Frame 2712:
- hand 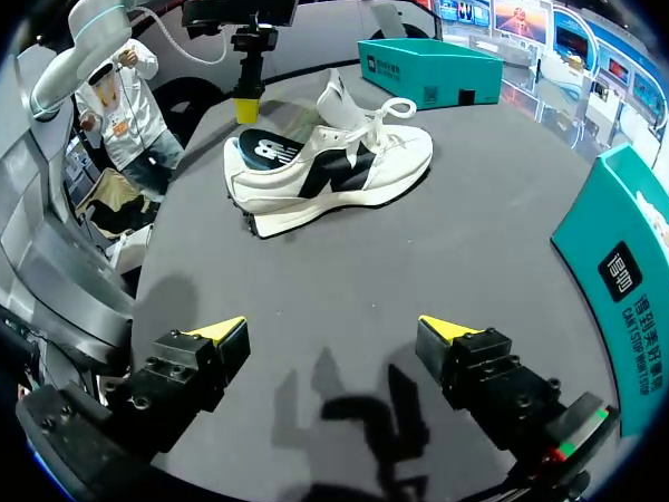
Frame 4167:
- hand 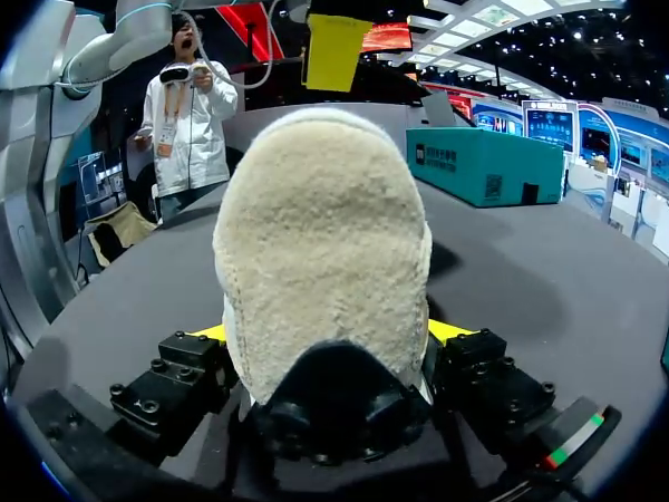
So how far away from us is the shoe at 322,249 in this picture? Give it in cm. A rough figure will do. About 6cm.
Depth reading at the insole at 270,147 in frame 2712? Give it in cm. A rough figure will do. About 25cm.
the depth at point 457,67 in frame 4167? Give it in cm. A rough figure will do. About 377cm.
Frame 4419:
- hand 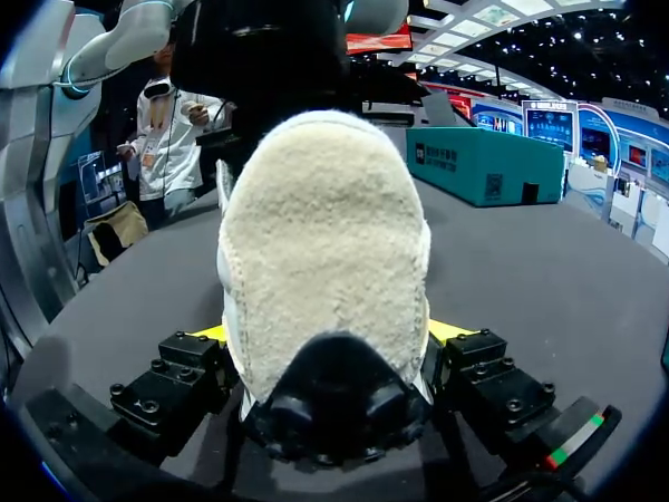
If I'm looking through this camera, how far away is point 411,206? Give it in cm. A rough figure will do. About 7cm.
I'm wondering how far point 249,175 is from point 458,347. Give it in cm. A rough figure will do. About 9cm.
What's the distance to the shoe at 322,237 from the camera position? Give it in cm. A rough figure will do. About 6cm.
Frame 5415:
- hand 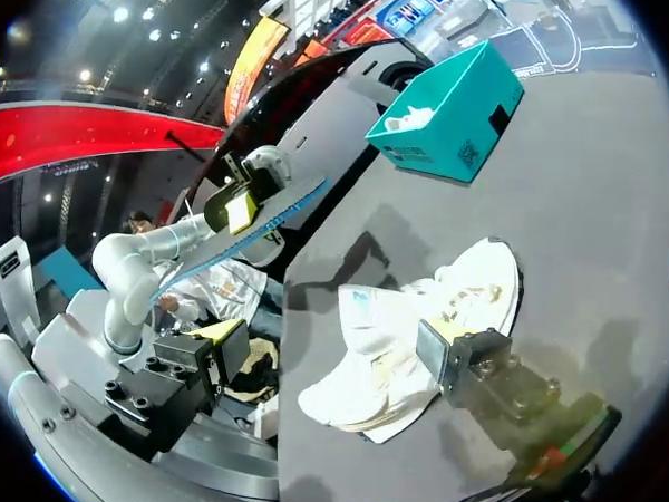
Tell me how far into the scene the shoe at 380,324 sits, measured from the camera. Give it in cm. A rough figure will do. About 19cm.
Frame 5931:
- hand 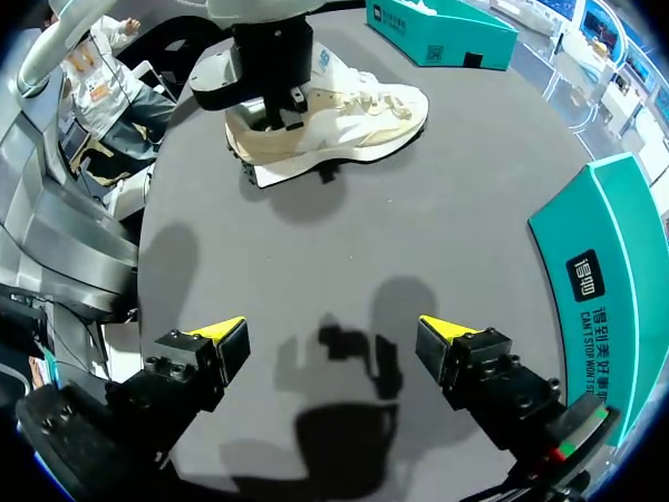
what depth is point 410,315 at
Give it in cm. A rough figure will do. About 24cm.
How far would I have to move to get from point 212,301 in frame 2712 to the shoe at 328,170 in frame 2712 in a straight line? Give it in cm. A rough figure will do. About 21cm.
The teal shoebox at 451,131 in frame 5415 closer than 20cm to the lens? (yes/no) No.
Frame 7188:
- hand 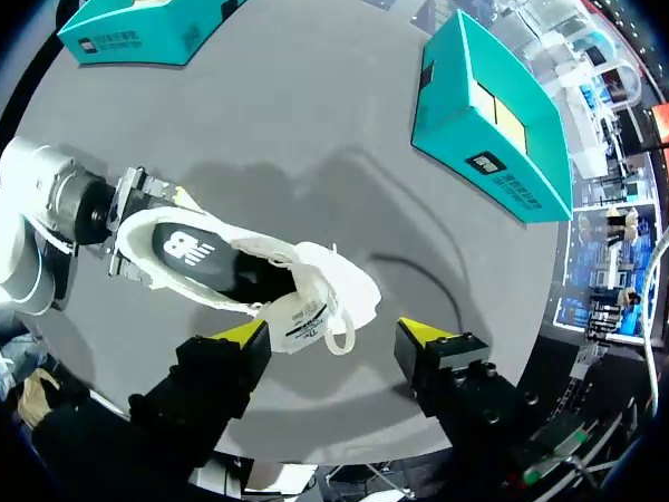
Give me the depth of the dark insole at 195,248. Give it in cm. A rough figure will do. About 23cm.
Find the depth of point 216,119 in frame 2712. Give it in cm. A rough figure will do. About 66cm.
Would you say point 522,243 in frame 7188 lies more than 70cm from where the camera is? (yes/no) No.
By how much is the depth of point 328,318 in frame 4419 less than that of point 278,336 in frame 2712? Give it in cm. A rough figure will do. 16cm.
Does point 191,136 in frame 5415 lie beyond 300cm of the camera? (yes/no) Yes.
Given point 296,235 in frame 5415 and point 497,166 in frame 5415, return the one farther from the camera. Point 296,235 in frame 5415.
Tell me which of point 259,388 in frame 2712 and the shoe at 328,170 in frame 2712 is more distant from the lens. The shoe at 328,170 in frame 2712.
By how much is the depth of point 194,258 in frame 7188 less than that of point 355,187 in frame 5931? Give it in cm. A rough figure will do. 7cm.
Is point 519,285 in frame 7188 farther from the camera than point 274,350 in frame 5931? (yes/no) Yes.
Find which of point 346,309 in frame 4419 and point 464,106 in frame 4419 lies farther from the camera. Point 464,106 in frame 4419.
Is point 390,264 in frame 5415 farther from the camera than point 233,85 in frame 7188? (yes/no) Yes.
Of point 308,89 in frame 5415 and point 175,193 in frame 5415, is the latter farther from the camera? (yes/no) Yes.
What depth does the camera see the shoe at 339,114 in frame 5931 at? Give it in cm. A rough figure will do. About 25cm.
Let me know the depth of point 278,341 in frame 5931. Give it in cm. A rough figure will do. About 25cm.
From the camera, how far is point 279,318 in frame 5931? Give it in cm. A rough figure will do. About 26cm.
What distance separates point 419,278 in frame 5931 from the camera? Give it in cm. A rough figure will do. About 25cm.
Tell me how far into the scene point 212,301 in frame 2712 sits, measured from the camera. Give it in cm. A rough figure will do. About 26cm.
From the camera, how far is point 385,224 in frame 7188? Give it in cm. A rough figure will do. About 33cm.
